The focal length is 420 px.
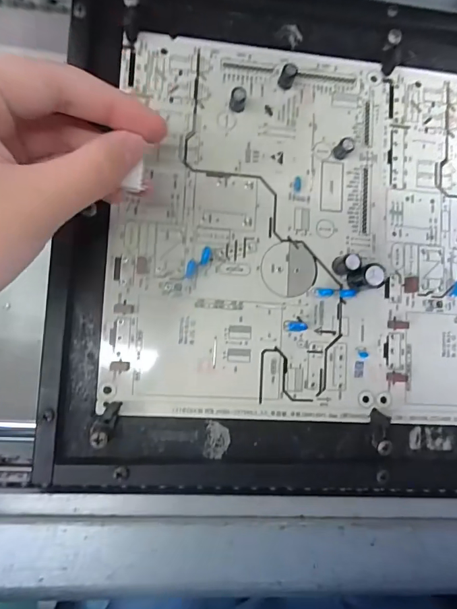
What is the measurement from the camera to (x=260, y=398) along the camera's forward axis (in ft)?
0.705

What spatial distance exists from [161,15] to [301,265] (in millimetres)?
151

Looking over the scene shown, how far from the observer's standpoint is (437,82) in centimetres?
24.1

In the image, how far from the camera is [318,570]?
200mm

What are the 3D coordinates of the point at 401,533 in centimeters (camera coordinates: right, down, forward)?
(8.7, 11.5, 21.1)

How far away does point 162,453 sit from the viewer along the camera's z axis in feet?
0.681

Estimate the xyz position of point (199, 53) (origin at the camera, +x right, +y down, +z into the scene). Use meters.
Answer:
(-0.015, -0.134, 0.225)

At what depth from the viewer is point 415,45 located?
0.242m

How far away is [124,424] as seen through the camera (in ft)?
0.673

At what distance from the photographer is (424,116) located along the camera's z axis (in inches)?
9.40

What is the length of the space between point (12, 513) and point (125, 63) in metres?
0.227

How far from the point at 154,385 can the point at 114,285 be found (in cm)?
5.3

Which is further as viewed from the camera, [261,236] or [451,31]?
[451,31]

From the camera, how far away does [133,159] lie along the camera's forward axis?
16.0 cm

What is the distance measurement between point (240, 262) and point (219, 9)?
5.53 inches

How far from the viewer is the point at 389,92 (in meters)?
0.237

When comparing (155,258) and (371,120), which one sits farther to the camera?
(371,120)

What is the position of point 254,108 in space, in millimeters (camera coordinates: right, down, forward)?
(14, -106, 226)

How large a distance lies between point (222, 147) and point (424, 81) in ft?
0.409

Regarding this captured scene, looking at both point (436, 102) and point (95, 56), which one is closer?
point (95, 56)

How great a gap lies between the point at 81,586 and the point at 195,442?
0.079 metres
